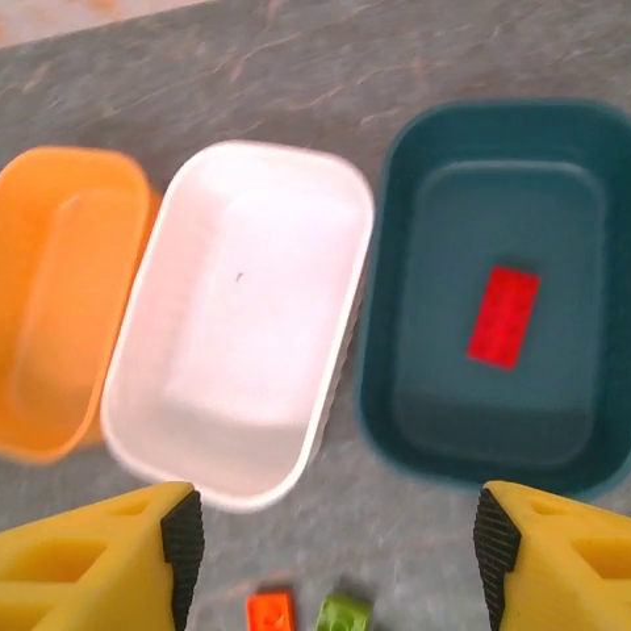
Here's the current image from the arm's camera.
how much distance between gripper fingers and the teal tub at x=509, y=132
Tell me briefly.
Estimated at 32.4 cm.
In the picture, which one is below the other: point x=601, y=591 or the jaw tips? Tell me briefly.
Point x=601, y=591 appears below the jaw tips in the picture.
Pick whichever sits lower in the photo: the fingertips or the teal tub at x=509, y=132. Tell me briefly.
The fingertips are lower in the photo.
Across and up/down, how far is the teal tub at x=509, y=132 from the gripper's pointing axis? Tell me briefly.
You'd move 11.8 cm right and 3.0 cm up.
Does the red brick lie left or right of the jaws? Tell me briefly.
I'm going with right.
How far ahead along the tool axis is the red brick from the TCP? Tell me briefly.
Roughly 24.1 cm.
